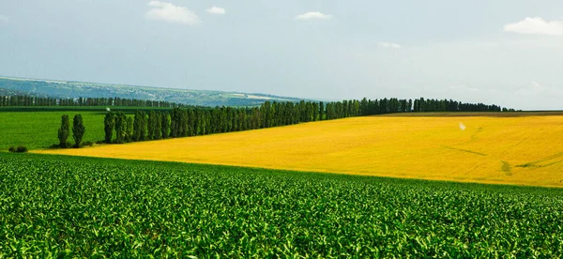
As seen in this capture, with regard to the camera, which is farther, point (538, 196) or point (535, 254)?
point (538, 196)

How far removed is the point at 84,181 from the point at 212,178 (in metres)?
9.08

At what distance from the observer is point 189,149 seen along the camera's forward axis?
70.2 m

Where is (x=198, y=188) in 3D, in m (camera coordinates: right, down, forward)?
(-5.07, 3.58, 27.80)

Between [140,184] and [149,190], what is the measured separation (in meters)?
3.46

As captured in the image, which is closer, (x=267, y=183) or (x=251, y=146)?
(x=267, y=183)

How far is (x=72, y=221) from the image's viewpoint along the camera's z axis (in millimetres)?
16375

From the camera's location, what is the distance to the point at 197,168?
158ft

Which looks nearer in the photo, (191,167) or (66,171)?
(66,171)

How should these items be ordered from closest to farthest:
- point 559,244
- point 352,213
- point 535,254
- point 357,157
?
point 535,254 < point 559,244 < point 352,213 < point 357,157

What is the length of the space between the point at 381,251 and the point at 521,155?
54763mm

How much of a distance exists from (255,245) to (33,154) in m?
58.4

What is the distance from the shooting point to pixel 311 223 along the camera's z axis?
55.0ft

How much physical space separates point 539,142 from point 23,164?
6562 cm

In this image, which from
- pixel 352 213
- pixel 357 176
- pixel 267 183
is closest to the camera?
pixel 352 213

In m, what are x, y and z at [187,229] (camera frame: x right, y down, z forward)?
(-3.05, 3.23, 14.74)

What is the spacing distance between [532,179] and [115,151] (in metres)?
54.5

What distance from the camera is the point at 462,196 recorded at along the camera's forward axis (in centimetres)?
2991

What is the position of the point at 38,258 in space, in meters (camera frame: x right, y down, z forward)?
(-5.25, 2.79, 9.87)

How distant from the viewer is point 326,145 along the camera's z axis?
2867 inches

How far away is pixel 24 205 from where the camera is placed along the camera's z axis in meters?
18.4

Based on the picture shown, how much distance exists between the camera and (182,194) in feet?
78.1

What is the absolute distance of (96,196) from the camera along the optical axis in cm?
2186
